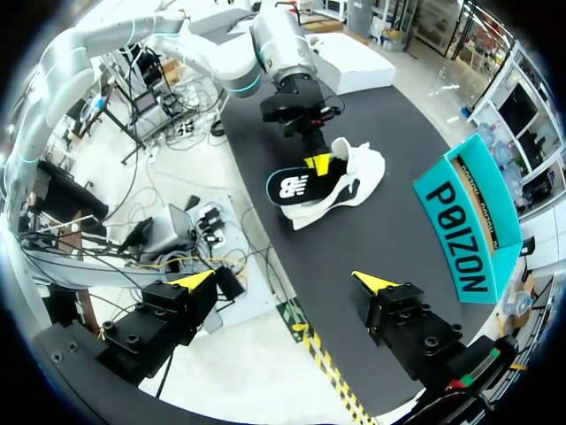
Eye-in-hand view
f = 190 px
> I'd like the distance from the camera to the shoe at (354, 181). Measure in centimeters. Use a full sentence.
From the viewpoint of this photo, the shoe at (354, 181) is 37.0 cm away.
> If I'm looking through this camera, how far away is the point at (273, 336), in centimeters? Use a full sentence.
From the lens, the point at (273, 336) is about 99.3 cm away.
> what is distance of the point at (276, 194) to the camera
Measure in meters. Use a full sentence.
From the lens, the point at (276, 194) is about 0.300 m away.
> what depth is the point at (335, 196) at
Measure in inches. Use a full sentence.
From the lens, the point at (335, 196) is about 13.8 in away.
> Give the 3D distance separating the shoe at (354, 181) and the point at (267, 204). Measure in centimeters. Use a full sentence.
The actual distance between the shoe at (354, 181) and the point at (267, 204) is close to 20.6 cm.
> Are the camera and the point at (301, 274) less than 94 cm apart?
yep
